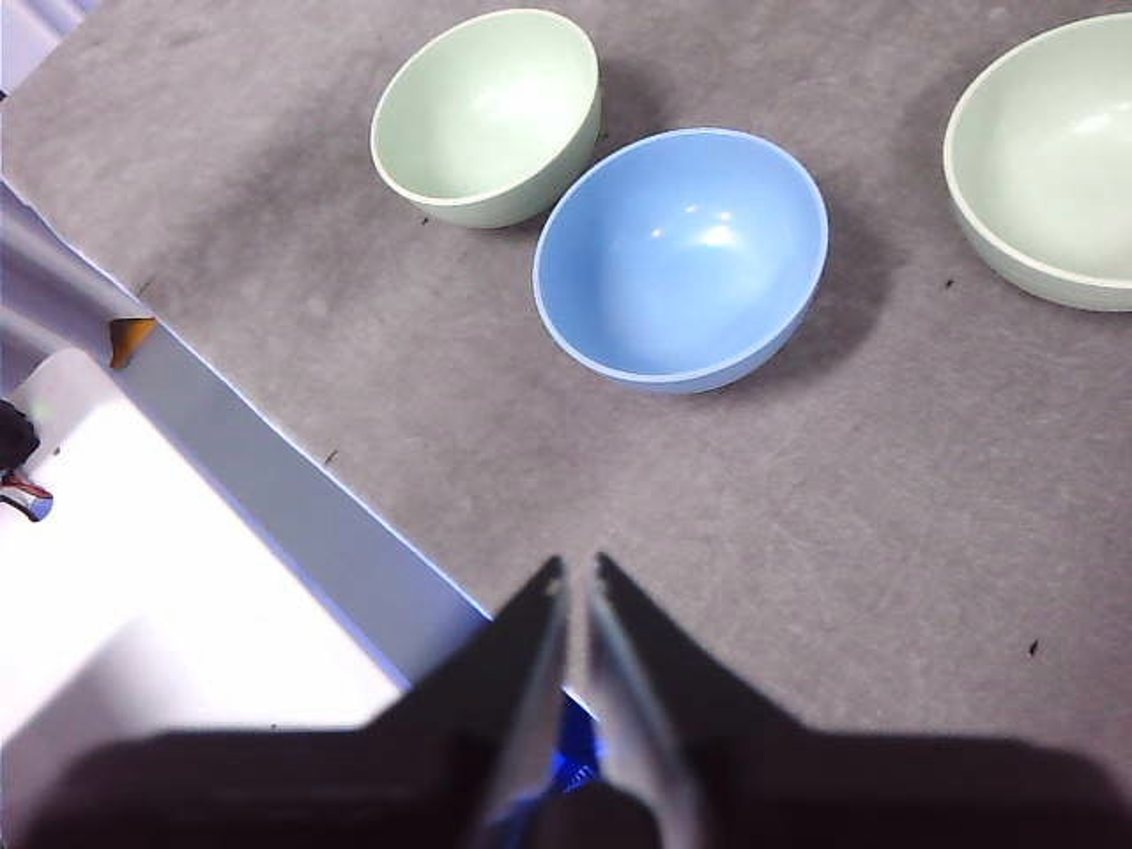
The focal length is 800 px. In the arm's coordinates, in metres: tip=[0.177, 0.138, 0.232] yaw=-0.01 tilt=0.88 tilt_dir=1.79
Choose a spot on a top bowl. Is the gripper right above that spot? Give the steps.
Top bowl: at (485, 122)
Spot straight below the gripper: (719, 735)
Offset right in the image ≈ -0.115 m
Offset up in the image ≈ 0.354 m
Image right, in the arm's axes = (cos(yaw), sin(yaw)) = (cos(-0.01), sin(-0.01)) = (1.000, -0.010)
Image up, in the arm's axes = (-sin(yaw), cos(yaw)) = (0.010, 1.000)
Move = offset right × image right + offset up × image up = -0.115 × (1.000, -0.010) + 0.354 × (0.010, 1.000) = (-0.111, 0.355) m
Goal = tip + move = (0.177, 0.138) + (-0.111, 0.355) = (0.066, 0.493) m
Length of the move = √((-0.111)² + 0.355²) = 0.372 m
Lined up (within 0.02 m)? 0.372 ≥ 0.02, so no
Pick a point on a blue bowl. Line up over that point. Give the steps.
Blue bowl: at (681, 255)
Spot straight below the gripper: (719, 735)
Offset right in the image ≈ 0.000 m
Offset up in the image ≈ 0.234 m
Image right, in the arm's axes = (cos(yaw), sin(yaw)) = (cos(-0.01), sin(-0.01)) = (1.000, -0.010)
Image up, in the arm's axes = (-sin(yaw), cos(yaw)) = (0.010, 1.000)
Move = offset right × image right + offset up × image up = 0.000 × (1.000, -0.010) + 0.234 × (0.010, 1.000) = (0.002, 0.234) m
Goal = tip + move = (0.177, 0.138) + (0.002, 0.234) = (0.179, 0.372) m
Length of the move = √(0.002² + 0.234²) = 0.234 m
Already lined up (within 0.02 m)? 0.234 ≥ 0.02, so no
